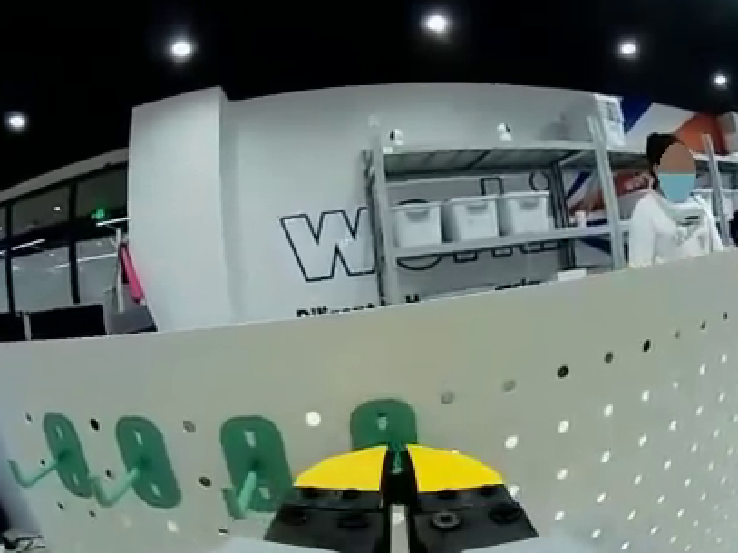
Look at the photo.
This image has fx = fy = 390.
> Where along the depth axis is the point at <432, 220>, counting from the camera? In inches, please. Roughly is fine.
The depth is 81 inches.
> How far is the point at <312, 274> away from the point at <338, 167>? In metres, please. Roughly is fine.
Around 0.76 metres.
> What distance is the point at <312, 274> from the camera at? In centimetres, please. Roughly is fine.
Somewhere near 254 centimetres.
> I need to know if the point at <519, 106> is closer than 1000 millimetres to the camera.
no
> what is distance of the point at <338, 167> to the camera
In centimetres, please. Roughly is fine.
The point at <338, 167> sits about 258 centimetres away.
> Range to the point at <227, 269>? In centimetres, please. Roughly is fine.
228 centimetres, roughly.
